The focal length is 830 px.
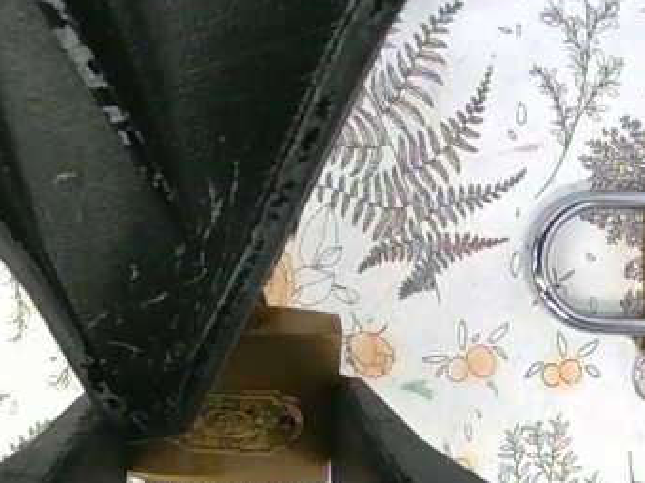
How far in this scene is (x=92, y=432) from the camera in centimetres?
11.0

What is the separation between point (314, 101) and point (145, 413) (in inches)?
1.97

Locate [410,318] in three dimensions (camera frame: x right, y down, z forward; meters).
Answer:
(0.033, 0.031, 0.328)

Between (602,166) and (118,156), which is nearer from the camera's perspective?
(118,156)

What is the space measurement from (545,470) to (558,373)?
0.039 metres

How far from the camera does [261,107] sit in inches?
3.58

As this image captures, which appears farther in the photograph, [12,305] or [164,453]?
[12,305]

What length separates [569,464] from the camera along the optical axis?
0.334 metres

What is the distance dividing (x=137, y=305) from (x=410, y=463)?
0.128 ft

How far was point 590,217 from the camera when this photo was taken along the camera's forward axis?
34.3 centimetres

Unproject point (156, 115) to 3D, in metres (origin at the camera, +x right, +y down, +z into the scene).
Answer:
(-0.019, -0.014, 0.093)

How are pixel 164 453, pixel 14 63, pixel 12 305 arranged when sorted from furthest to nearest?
pixel 12 305 → pixel 164 453 → pixel 14 63

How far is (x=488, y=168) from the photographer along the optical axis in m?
0.338

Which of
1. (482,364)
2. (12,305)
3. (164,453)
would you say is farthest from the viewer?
(482,364)

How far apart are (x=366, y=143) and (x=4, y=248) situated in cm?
24.2

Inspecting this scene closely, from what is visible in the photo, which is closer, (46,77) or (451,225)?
(46,77)

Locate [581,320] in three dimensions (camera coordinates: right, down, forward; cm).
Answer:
(10.0, 3.2, 33.4)

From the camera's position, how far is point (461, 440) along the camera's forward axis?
0.328m

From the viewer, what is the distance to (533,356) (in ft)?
1.099

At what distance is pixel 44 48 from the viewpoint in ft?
0.295

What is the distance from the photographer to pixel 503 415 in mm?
331

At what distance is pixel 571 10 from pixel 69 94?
0.970ft
